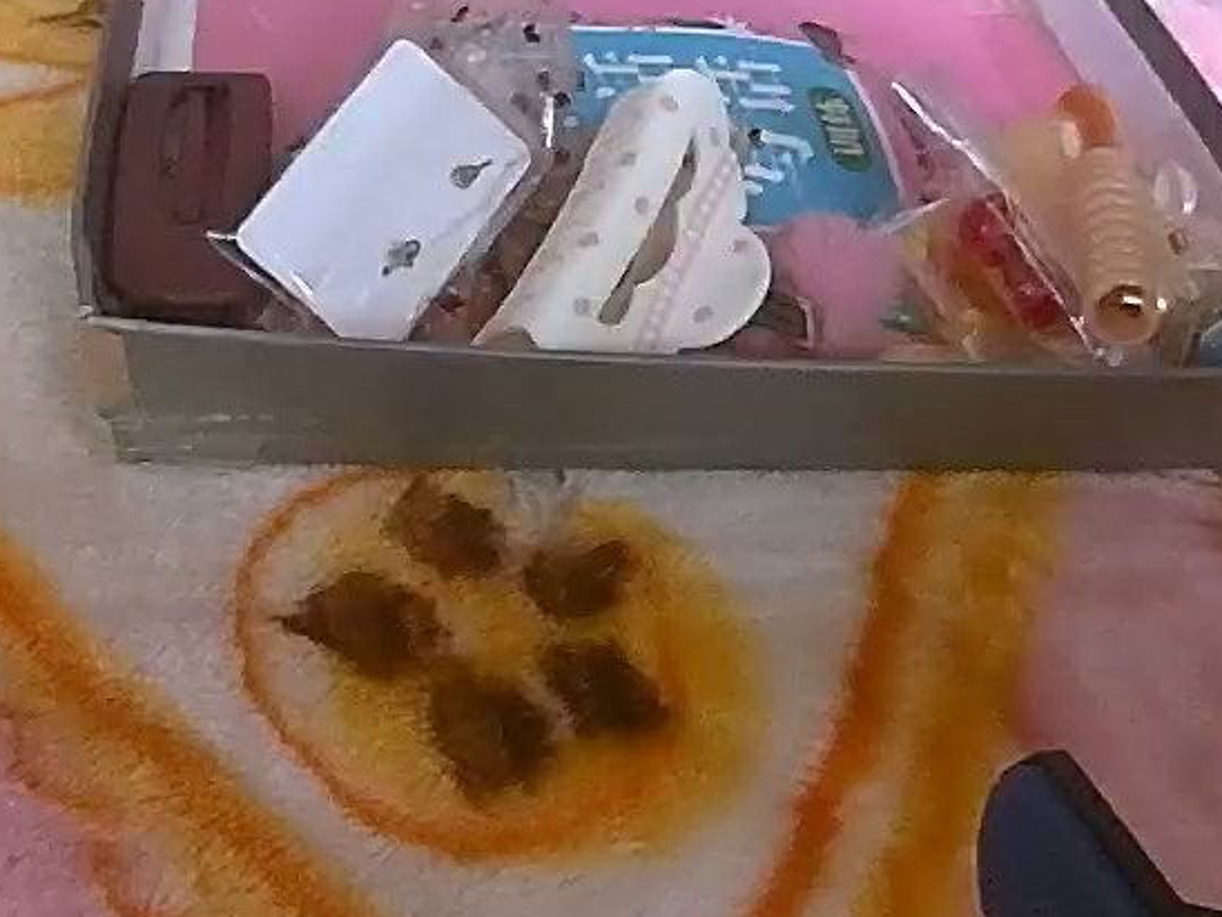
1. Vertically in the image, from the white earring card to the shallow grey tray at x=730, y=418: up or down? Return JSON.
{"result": "down"}
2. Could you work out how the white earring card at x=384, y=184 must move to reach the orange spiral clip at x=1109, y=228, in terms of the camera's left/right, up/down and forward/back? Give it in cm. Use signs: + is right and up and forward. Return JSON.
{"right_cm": 16.5, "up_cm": -0.5, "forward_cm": 0.4}
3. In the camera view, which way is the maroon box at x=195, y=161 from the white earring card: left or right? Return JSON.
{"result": "left"}
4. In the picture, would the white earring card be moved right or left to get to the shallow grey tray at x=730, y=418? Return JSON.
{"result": "right"}
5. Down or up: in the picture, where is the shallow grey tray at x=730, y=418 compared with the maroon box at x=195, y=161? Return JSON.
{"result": "down"}
